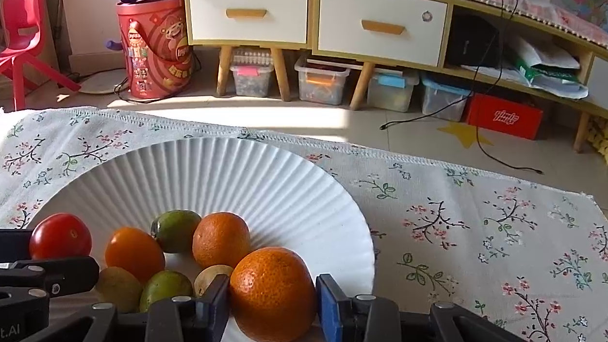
[request] Looking from the bottom of the picture upward, is the red tomato seen at <60, 235> seen earlier than the big orange seen at <273, 301>?
[A] yes [B] no
[reply] B
[request] Which way do you tap the smaller orange fruit seen at <222, 240>, left or right in this view, to open the gap between it and the red tomato seen at <60, 235>?
[A] left [B] right
[reply] B
[request] If the red tomato seen at <60, 235> rolls and bumps the smaller orange fruit seen at <222, 240>, does the smaller orange fruit seen at <222, 240> get pushed right or left as the camera sees it?
[A] left [B] right
[reply] B
[request] With a depth crop keeping only points farther than some threshold, which of the big orange seen at <273, 301> or the green fruit seen at <173, 229> could be kept while the other is removed?
[A] the green fruit [B] the big orange
[reply] A
